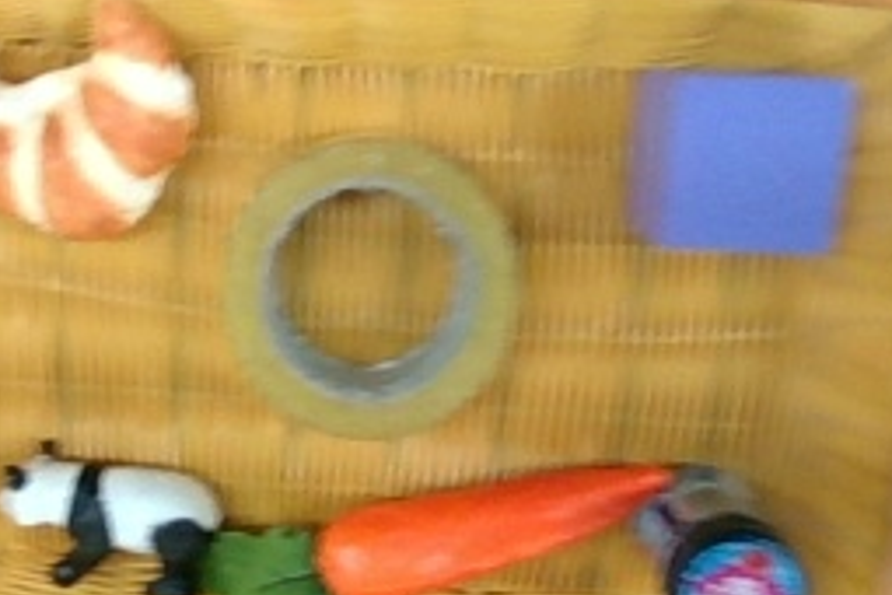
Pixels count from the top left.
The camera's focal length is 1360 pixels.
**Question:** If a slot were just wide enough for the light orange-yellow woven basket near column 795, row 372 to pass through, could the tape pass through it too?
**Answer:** yes

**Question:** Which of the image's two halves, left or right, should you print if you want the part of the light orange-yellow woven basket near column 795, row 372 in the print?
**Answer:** right

